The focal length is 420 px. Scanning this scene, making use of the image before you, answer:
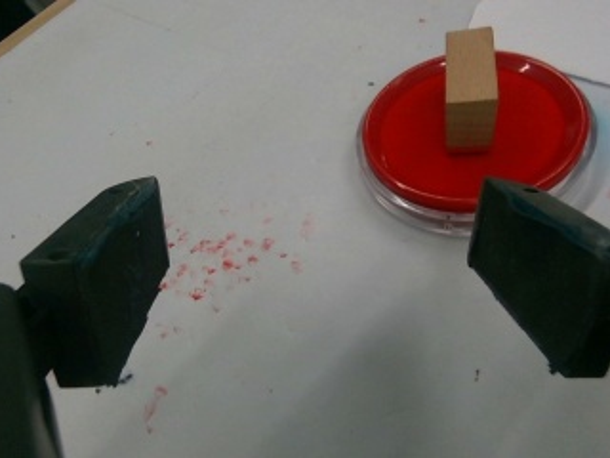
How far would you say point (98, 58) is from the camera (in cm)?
29.0

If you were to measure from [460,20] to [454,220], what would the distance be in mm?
123

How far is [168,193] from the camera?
0.194 metres

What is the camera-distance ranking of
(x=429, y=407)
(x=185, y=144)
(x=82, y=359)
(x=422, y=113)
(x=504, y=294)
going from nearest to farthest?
1. (x=82, y=359)
2. (x=504, y=294)
3. (x=429, y=407)
4. (x=422, y=113)
5. (x=185, y=144)

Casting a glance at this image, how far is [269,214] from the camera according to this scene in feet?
0.561

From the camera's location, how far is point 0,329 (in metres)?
0.059

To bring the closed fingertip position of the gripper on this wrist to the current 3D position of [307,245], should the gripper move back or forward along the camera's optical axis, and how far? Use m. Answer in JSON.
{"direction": "forward", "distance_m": 0.050}

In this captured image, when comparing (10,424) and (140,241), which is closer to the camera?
(10,424)

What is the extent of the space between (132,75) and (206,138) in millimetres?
98

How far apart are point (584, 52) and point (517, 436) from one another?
0.152 metres

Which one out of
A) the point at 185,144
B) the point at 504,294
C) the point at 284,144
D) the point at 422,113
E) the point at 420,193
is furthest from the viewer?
the point at 185,144

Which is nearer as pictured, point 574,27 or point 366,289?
point 366,289

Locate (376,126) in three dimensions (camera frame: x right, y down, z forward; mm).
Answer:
(28, -39, 161)

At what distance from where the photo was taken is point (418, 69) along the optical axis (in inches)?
6.68

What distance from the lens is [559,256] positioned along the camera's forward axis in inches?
3.00

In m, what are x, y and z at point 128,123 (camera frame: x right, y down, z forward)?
(-0.101, -0.061, 0.235)

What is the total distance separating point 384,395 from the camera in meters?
0.122

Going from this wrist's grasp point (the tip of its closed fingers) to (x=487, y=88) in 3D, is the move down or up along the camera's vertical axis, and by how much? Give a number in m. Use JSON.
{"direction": "up", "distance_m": 0.038}

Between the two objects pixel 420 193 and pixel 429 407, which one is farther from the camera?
pixel 420 193

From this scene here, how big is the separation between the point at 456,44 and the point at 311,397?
0.124 metres

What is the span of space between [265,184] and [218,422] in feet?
0.314

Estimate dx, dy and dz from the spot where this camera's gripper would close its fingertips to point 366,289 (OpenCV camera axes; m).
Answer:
(0.018, 0.025, 0.034)

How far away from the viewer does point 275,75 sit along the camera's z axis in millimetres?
220

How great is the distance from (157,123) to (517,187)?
0.634 feet

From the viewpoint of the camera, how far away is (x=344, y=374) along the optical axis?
129mm

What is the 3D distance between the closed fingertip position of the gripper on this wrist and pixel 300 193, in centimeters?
6.5

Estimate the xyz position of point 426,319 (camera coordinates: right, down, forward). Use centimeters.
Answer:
(3.8, 2.8, 13.1)
